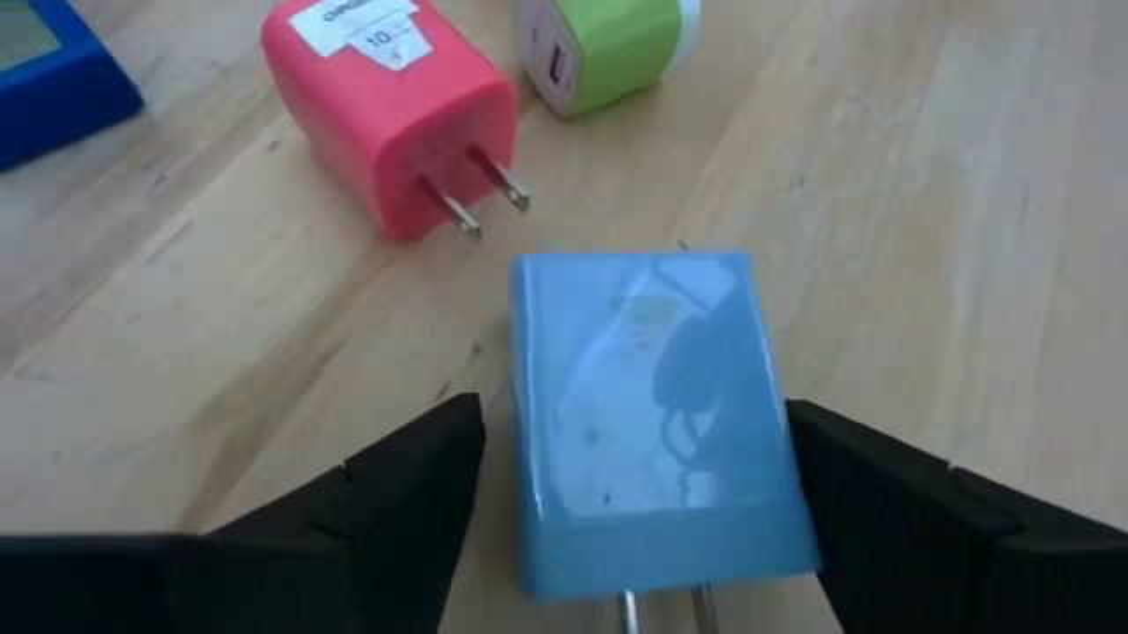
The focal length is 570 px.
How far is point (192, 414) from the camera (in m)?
0.099
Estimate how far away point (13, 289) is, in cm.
10.4
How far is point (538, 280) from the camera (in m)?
0.094
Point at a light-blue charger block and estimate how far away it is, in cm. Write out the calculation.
Position in the image: (644, 388)
Edges: (660, 251), (671, 588)
Size in the image = sqrt((671 - 660)^2 + (588 - 251)^2) = 337 px
True size ≈ 5.3 cm
Depth = focal length * true size / size in the image = 570 * 5.3 / 337 = 9.0 cm
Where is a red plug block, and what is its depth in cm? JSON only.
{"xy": [397, 115], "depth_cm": 9.8}
